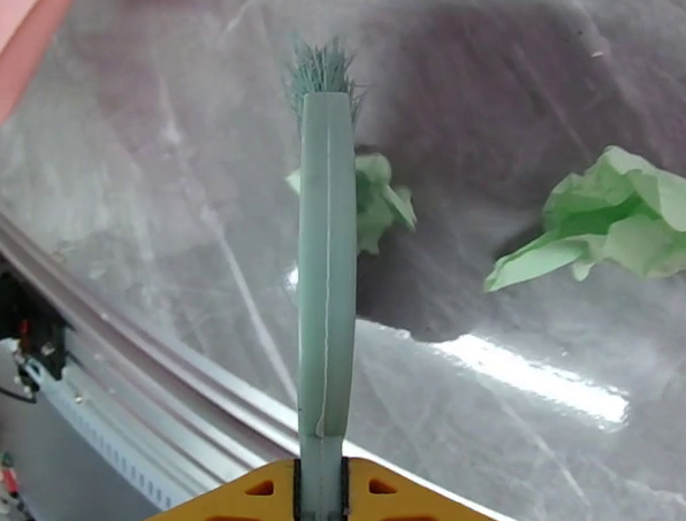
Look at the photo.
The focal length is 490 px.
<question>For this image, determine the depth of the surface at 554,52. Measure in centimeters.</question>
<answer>15.4 centimeters.</answer>
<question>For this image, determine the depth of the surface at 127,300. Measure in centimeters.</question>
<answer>30.3 centimeters.</answer>
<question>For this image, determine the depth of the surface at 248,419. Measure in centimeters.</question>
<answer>27.0 centimeters.</answer>
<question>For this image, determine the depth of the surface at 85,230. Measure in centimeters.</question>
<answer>31.6 centimeters.</answer>
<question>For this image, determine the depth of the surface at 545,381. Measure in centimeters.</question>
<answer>18.0 centimeters.</answer>
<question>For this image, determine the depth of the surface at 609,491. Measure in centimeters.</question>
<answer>17.1 centimeters.</answer>
